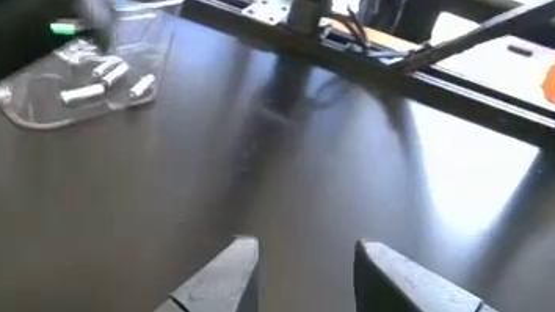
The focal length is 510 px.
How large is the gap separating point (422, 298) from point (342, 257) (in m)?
0.323

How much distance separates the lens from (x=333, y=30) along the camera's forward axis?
2.289ft

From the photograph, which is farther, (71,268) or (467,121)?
(467,121)

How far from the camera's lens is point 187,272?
1.125 ft

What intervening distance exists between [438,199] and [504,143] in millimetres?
184

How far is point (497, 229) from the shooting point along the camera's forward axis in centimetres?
47.5

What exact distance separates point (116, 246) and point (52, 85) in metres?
0.170

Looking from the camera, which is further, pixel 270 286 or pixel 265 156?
pixel 265 156

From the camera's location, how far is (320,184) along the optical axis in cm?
46.4

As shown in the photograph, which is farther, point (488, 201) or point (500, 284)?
point (488, 201)

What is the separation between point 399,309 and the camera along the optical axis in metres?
0.078

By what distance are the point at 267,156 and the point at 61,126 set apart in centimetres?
18.7

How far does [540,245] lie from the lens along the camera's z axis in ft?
1.546

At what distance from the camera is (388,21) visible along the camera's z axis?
1026 mm

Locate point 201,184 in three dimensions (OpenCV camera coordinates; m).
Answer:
(-0.064, 0.024, 0.422)

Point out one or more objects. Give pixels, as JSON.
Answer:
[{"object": "clear bin", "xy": [97, 72]}]

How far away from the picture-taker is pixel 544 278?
0.435 meters

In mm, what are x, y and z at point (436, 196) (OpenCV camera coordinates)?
(151, 39, 493)
